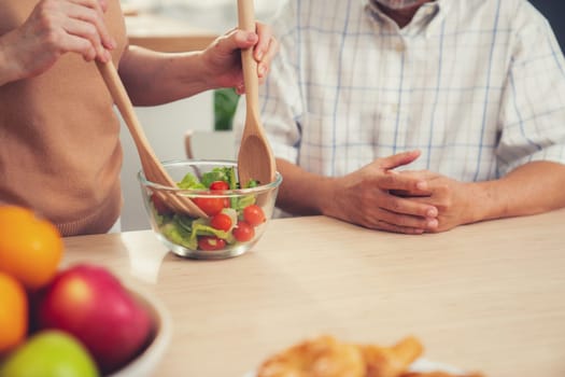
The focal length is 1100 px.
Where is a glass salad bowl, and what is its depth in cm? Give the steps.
Pixel: (217, 205)
Edge pixels: (144, 204), (271, 213)
Apparent size = sqrt((271 - 144)^2 + (213 - 204)^2) = 127 px
Real size: about 18.0 cm
Depth = focal length * real size / apparent size = 1100 * 18.0 / 127 = 155.9 cm
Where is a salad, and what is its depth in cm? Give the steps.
Pixel: (217, 210)
Edge pixels: (157, 223), (258, 206)
Apparent size = sqrt((258 - 157)^2 + (223 - 206)^2) = 102 px
Real size: about 14.5 cm
Depth = focal length * real size / apparent size = 1100 * 14.5 / 102 = 156.4 cm
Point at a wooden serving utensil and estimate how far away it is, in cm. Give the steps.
Pixel: (143, 143)
Edge pixels: (97, 60), (192, 215)
Apparent size = sqrt((192 - 97)^2 + (215 - 60)^2) = 182 px
Real size: about 25.2 cm
Depth = focal length * real size / apparent size = 1100 * 25.2 / 182 = 152.3 cm
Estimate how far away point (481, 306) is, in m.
1.459
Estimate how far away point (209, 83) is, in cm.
185.4
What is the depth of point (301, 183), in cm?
199.8
